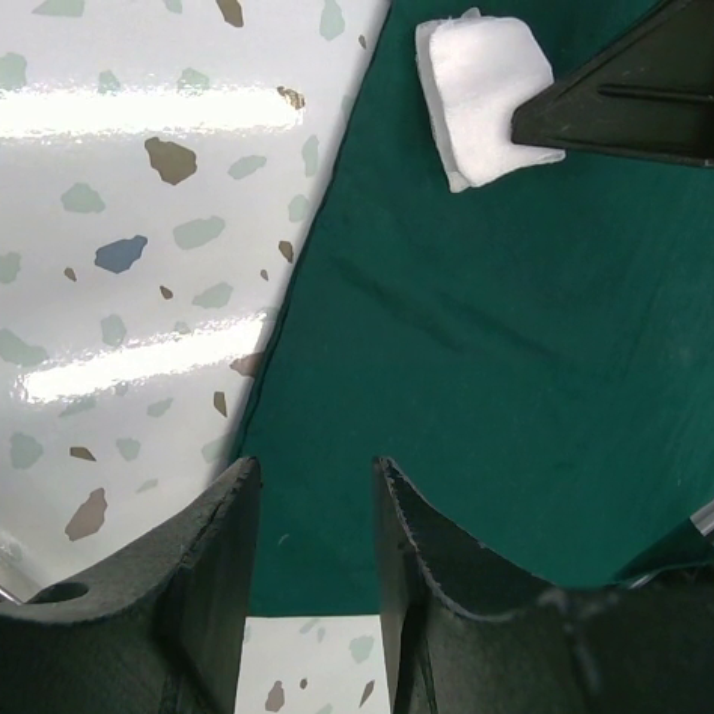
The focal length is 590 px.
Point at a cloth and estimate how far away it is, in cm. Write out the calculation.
Position in the image: (484, 67)
Opposite edges: (430, 109), (551, 78)
Size in pixels = sqrt((551 - 430)^2 + (109 - 78)^2) = 125 px
Actual size: about 5.2 cm
Distance = focal length * actual size / size in pixels = 590 * 5.2 / 125 = 24.5 cm
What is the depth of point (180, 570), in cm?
7.9
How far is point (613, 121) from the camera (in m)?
0.232
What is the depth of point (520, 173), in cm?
31.4
